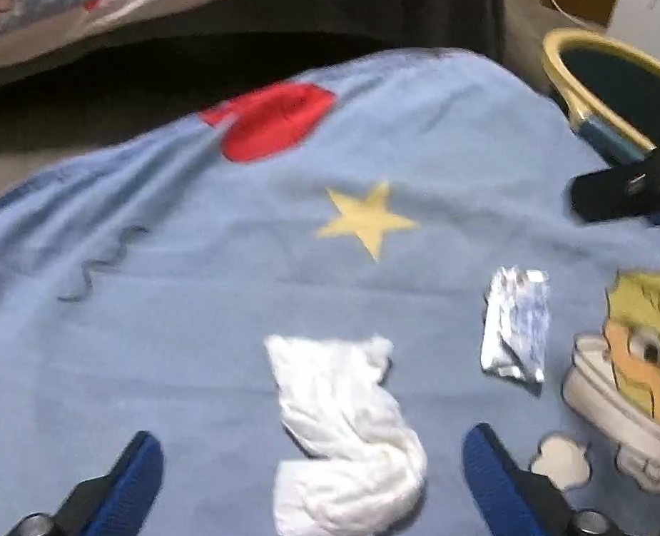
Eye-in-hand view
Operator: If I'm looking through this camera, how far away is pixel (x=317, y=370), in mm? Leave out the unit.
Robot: 181
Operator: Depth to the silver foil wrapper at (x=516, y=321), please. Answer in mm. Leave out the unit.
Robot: 195
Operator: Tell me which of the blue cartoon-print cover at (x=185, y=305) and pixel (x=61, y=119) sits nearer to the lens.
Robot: blue cartoon-print cover at (x=185, y=305)
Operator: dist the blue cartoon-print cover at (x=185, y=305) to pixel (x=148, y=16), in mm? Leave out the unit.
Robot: 505
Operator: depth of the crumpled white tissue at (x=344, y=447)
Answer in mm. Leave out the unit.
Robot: 157
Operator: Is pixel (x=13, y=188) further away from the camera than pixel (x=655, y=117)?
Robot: no
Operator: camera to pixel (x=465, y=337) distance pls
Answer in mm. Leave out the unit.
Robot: 199
